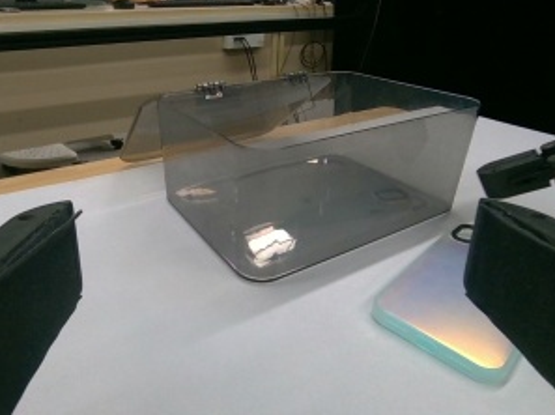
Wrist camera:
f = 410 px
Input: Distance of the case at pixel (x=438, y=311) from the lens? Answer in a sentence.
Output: From the viewpoint of this photo, the case at pixel (x=438, y=311) is 24.2 cm away.
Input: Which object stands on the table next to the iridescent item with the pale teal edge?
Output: A transparent grey box
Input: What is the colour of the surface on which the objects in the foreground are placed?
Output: White
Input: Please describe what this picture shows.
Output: The picture shows a transparent grey box with a hinged lid standing open on a white tabletop, near an iridescent, rounded object with a pale teal edge, with dark gripper fingers visible at the sides.
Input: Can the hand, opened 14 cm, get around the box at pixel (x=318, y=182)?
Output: no
